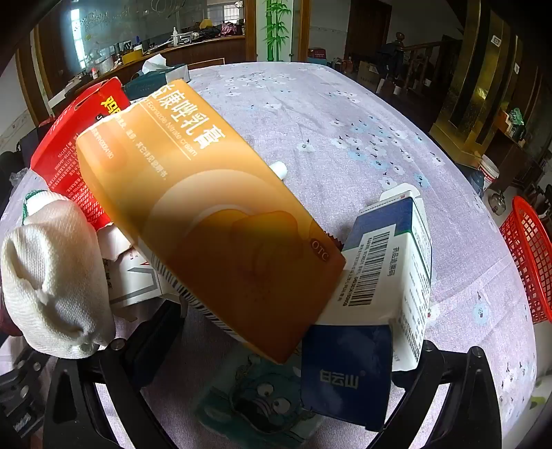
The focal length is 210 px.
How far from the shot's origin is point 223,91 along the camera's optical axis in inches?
12.10

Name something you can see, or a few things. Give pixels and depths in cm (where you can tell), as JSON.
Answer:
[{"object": "white-grey box", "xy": [135, 280], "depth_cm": 7.4}, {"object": "blue-and-white box", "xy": [386, 272]}, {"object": "red box", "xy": [68, 155]}, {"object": "red mesh basket", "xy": [528, 262]}, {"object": "small teal cartoon packet", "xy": [262, 397], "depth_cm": 7.1}, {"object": "worktop", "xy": [345, 121], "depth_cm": 23.8}]

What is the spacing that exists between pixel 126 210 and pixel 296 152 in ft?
0.568

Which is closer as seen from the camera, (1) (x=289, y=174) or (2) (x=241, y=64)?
(1) (x=289, y=174)

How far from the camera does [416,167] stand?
188mm

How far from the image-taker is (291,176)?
6.71 inches

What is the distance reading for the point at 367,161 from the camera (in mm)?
187

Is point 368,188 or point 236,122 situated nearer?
point 368,188

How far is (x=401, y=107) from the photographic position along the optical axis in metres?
1.958

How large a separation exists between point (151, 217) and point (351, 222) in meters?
0.129

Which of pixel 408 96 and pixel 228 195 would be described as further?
pixel 408 96

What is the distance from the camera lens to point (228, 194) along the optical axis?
0.201 feet

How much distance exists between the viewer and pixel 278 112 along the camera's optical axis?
0.806 feet

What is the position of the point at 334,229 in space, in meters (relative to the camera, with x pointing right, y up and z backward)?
(0.043, 0.006, -0.141)

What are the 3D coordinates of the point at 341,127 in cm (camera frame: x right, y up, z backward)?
(8.6, 13.8, -22.7)

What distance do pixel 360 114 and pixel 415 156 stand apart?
0.370 feet

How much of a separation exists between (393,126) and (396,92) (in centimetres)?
313.1

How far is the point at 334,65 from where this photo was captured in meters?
2.989
